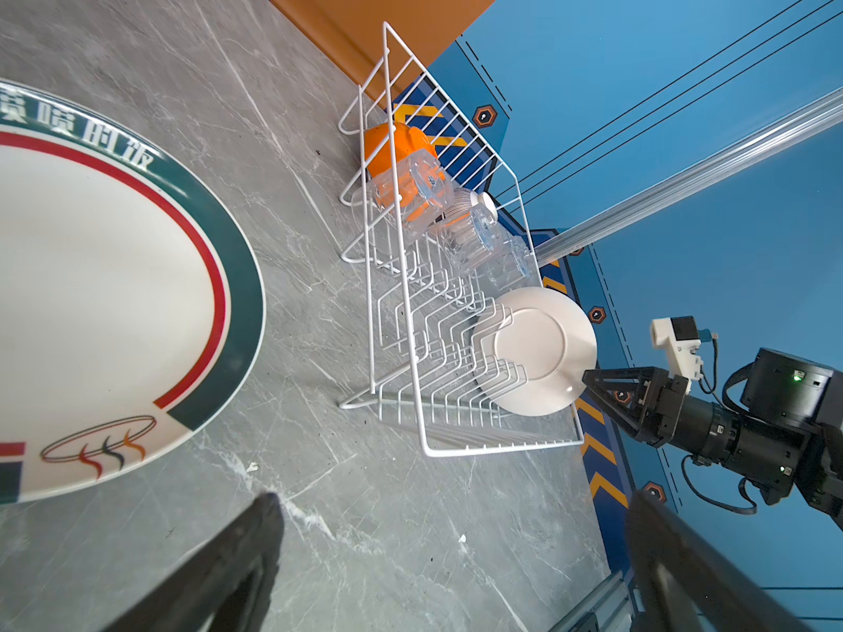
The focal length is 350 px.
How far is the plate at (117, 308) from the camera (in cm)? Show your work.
Real size ≈ 19.5 cm
Edges: (114, 122), (114, 475)
Apparent size = 475 − 122 = 353 px
Depth = focal length × real size / apparent size = 350 × 19.5 / 353 = 19.3 cm
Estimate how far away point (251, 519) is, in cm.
7.9
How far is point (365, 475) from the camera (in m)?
0.323
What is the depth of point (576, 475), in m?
0.714
